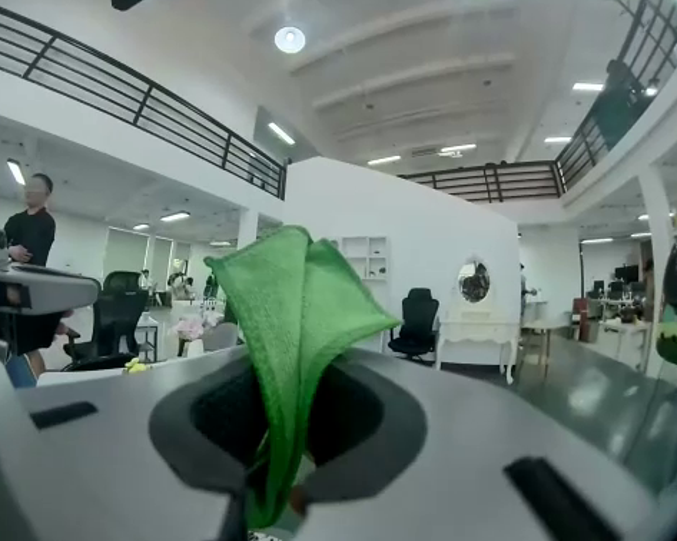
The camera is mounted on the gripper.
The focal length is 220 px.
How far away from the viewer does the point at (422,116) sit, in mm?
5109
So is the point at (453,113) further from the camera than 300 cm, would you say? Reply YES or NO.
YES
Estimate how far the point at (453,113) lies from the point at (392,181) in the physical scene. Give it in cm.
420.1
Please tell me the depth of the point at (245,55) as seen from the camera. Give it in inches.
107.4
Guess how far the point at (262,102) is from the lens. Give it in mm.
3382
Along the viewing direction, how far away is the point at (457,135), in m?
5.842
